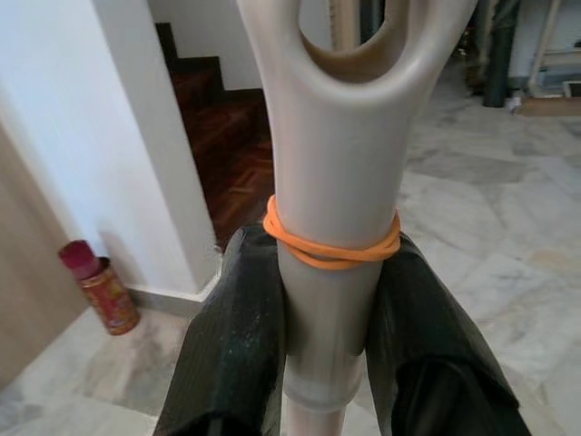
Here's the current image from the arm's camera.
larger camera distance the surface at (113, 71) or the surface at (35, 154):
the surface at (35, 154)
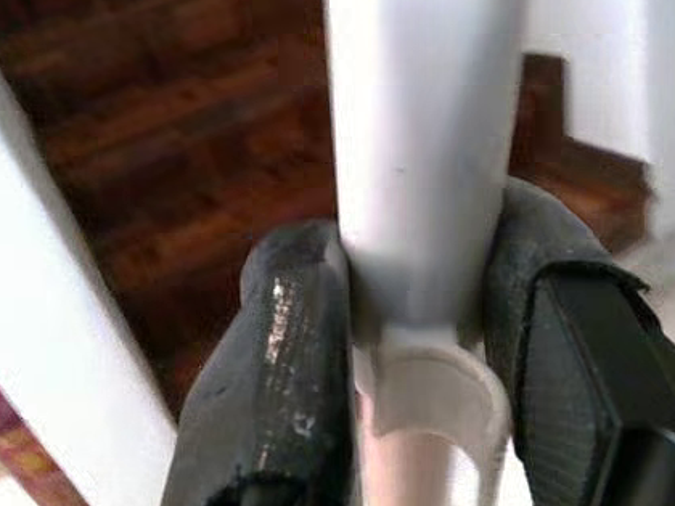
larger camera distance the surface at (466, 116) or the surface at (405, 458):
the surface at (405, 458)
